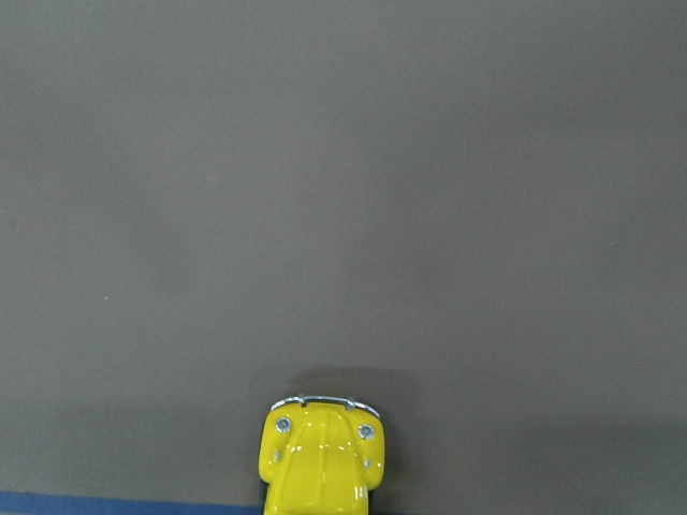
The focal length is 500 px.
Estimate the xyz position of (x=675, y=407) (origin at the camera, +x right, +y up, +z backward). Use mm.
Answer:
(144, -64, -215)

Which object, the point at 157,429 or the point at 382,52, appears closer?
the point at 382,52

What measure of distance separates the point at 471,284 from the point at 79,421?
165 mm

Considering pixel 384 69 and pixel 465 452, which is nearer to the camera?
pixel 384 69

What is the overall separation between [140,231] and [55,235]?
1.22 inches

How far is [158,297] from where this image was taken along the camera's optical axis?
19.1cm

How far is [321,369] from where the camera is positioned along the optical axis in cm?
20.1

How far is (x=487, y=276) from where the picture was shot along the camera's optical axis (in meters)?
0.198

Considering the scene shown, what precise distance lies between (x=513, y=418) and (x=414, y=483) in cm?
5.0

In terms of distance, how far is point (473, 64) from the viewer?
184mm

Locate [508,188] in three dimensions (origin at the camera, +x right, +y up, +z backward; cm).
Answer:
(6.4, 2.8, -19.3)

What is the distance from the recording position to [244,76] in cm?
17.9

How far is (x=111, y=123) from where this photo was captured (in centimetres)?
17.9

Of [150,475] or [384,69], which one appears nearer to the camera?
[384,69]

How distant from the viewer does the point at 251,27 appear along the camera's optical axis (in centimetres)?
17.6

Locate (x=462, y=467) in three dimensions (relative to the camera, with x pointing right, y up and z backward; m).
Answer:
(0.051, -0.089, -0.213)

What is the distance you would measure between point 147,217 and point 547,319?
16.2 centimetres

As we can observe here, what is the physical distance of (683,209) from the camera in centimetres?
19.9

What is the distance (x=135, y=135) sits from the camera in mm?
180

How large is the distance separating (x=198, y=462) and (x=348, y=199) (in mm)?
124

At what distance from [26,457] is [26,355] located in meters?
0.044
